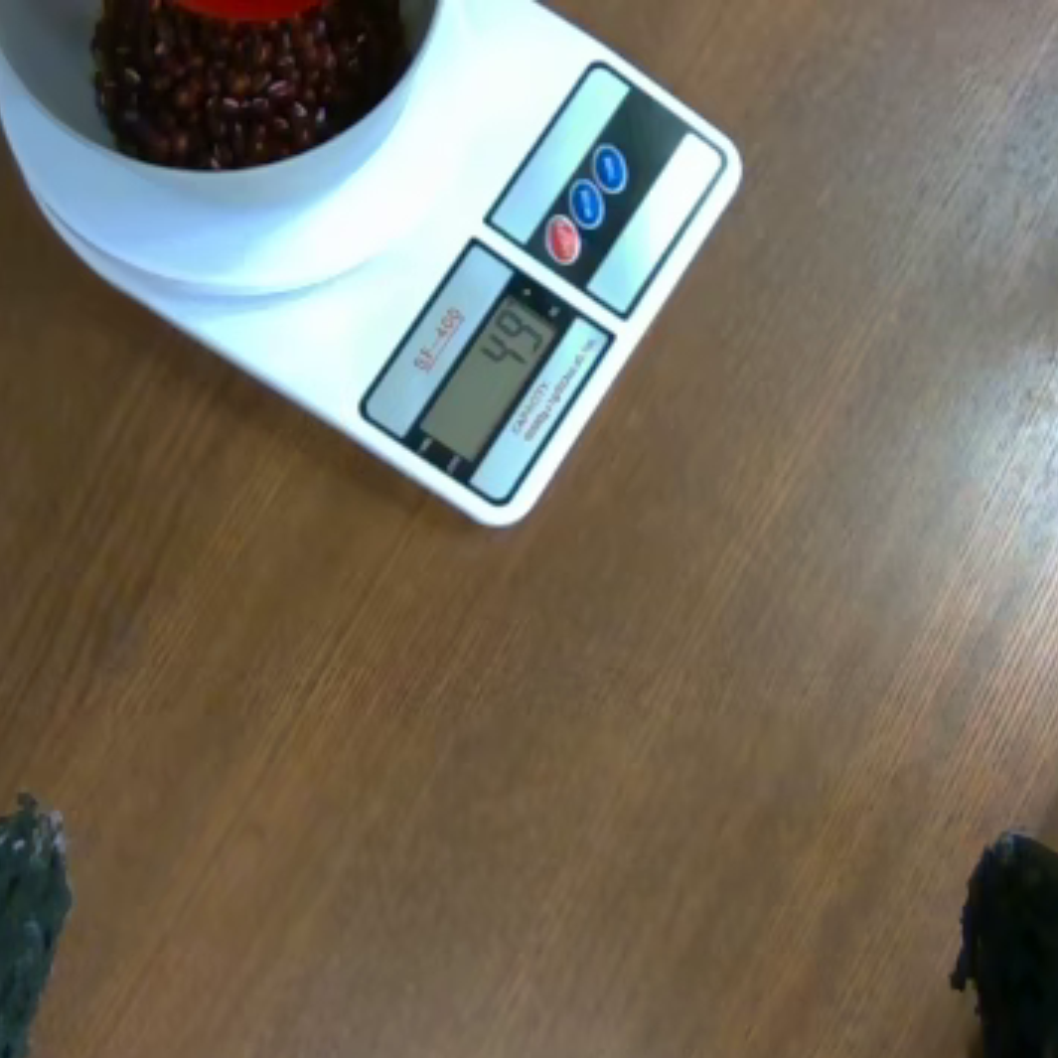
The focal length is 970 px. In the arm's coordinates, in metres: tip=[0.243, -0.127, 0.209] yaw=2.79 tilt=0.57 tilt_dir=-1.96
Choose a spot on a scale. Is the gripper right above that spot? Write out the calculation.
Scale: at (433, 299)
Going straight down, the gripper lands at: (509, 721)
Error right in the image ≈ -0.026 m
Error up in the image ≈ 0.132 m
Image right, in the arm's axes = (cos(yaw), sin(yaw)) = (cos(2.79), sin(2.79)) = (-0.939, 0.344)
Image up, in the arm's axes = (-sin(yaw), cos(yaw)) = (-0.344, -0.939)
Move = error right × image right + error up × image up = -0.026 × (-0.939, 0.344) + 0.132 × (-0.344, -0.939) = (-0.021, -0.133) m
New position = tip + move = (0.243, -0.127) + (-0.021, -0.133) = (0.222, -0.260) m
Distance to move = √((-0.021)² + (-0.133)²) = 0.135 m
Lined up (within 0.02 m)? 0.135 ≥ 0.02, so no
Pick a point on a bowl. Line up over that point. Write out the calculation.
Bowl: at (43, 46)
Going straight down, the gripper lands at: (509, 721)
Error right in the image ≈ -0.129 m
Error up in the image ≈ 0.184 m
Image right, in the arm's axes = (cos(yaw), sin(yaw)) = (cos(2.79), sin(2.79)) = (-0.939, 0.344)
Image up, in the arm's axes = (-sin(yaw), cos(yaw)) = (-0.344, -0.939)
Move = error right × image right + error up × image up = -0.129 × (-0.939, 0.344) + 0.184 × (-0.344, -0.939) = (0.058, -0.217) m
New position = tip + move = (0.243, -0.127) + (0.058, -0.217) = (0.301, -0.344) m
Distance to move = √(0.058² + (-0.217)²) = 0.225 m
Lined up before the move (within 0.02 m)? 0.225 ≥ 0.02, so no
